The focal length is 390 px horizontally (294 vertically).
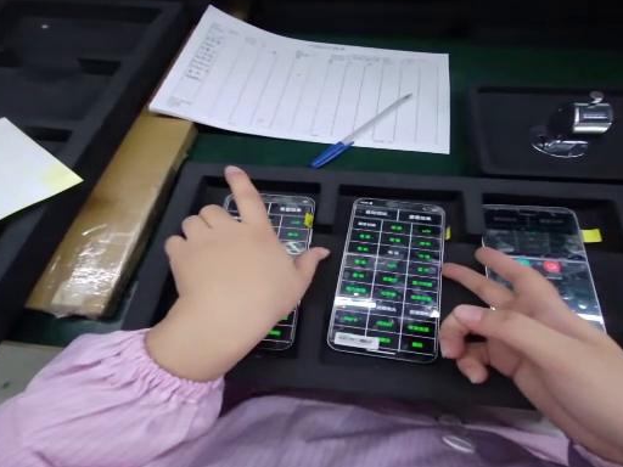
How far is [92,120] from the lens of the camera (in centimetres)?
32.7

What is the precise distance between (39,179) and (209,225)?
0.153 metres

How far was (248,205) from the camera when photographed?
0.850 feet

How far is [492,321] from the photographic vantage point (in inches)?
7.53

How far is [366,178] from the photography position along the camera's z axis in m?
0.331

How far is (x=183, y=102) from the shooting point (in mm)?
376

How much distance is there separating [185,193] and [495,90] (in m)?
0.335

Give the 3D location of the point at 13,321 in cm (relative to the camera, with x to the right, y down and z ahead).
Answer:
(-21.9, 8.5, 27.5)

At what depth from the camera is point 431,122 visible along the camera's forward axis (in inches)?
15.78

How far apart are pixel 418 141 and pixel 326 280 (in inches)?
8.37

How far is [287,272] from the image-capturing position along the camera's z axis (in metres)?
0.243

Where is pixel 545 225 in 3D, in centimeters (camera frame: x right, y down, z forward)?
(18.6, -0.9, 31.5)

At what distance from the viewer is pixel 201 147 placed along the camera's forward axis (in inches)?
14.80

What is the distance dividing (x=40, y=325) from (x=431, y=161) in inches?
15.00

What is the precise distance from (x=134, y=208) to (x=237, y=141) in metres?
0.134

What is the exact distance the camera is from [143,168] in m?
0.346

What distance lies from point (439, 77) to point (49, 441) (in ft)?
1.691

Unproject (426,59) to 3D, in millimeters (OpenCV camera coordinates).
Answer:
(133, -271, 459)
